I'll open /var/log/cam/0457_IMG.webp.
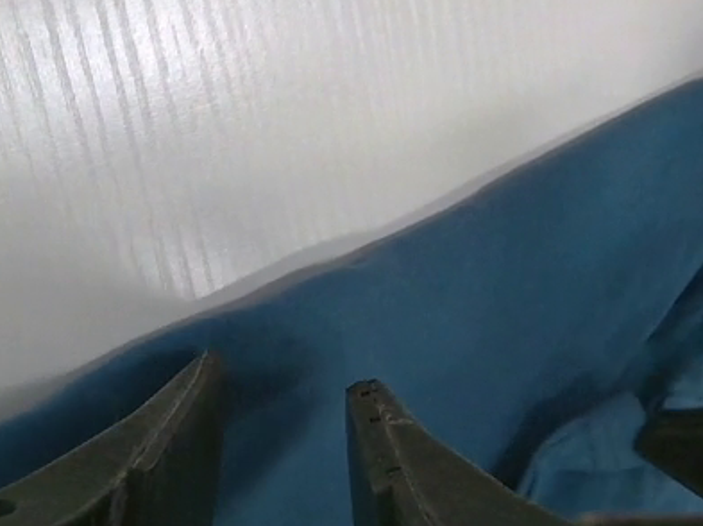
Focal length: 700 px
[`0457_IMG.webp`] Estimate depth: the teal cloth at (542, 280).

about 20.5 cm

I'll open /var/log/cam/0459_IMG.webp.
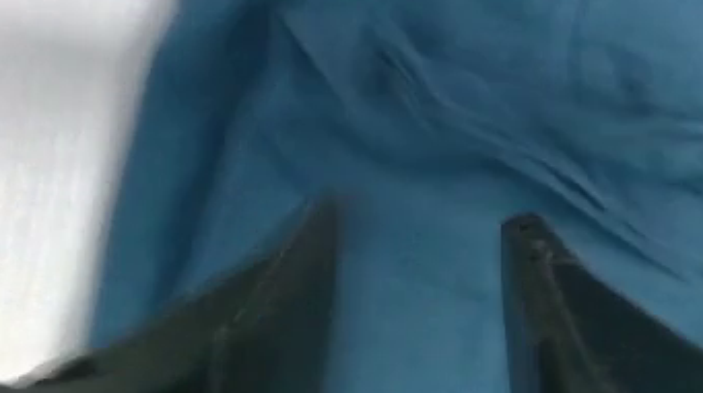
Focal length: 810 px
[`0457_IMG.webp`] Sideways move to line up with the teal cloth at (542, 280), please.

7.3 cm right

